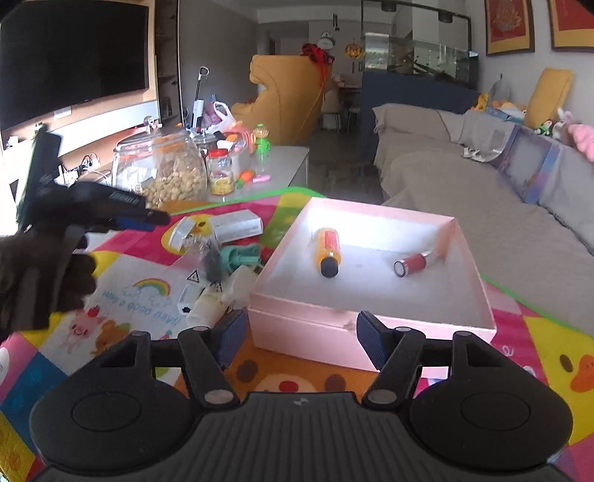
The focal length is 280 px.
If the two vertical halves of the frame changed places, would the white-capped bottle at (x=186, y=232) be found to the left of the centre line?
no
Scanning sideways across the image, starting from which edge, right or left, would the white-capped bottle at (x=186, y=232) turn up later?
right
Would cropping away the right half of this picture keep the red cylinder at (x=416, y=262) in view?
no
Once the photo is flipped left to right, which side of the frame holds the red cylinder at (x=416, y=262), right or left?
left
